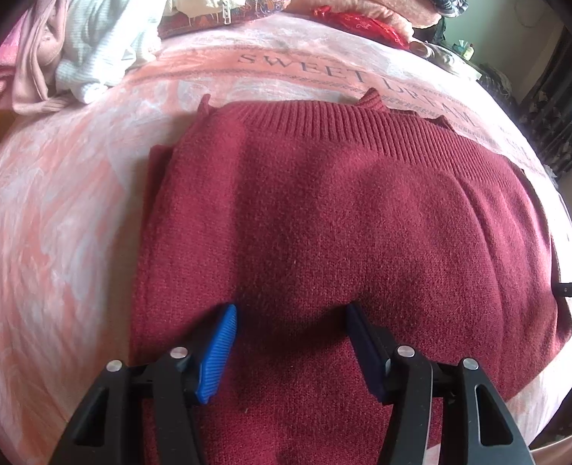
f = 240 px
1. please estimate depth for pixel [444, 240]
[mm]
129 mm.
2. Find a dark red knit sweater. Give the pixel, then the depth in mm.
[348, 223], 123 mm
